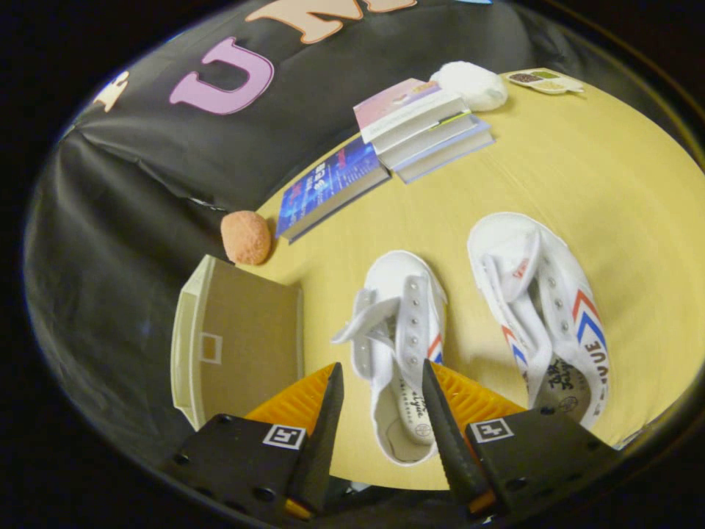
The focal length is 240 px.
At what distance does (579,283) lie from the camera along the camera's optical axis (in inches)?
4.84

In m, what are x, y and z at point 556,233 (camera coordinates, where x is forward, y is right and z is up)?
(0.180, 0.206, 0.040)

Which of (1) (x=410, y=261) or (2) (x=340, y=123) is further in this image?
(2) (x=340, y=123)

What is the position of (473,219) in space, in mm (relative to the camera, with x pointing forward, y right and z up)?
(254, 140, 63)

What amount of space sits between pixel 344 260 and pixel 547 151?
0.356 m

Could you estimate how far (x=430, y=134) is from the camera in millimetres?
283

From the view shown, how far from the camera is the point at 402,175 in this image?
0.336m

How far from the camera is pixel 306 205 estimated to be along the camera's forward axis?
1.481ft

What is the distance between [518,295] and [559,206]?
0.156 metres

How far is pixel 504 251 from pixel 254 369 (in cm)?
32.2

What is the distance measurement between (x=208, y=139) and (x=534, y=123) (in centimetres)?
85.6

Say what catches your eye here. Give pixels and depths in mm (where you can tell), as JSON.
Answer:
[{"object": "small tray", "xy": [545, 81]}, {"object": "orange ball", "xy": [246, 236], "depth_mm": 507}, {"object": "white ball", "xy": [470, 85]}, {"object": "yellow tabletop", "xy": [641, 220]}, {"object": "cream storage box", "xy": [236, 342], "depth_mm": 264}, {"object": "blue book", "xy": [328, 187], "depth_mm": 427}]

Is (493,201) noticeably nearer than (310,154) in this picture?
Yes

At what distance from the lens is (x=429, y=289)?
0.681 feet

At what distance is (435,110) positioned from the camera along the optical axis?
0.250 m

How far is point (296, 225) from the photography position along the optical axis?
46.3 centimetres

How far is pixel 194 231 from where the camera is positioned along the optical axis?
0.736 m

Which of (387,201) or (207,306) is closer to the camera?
(207,306)
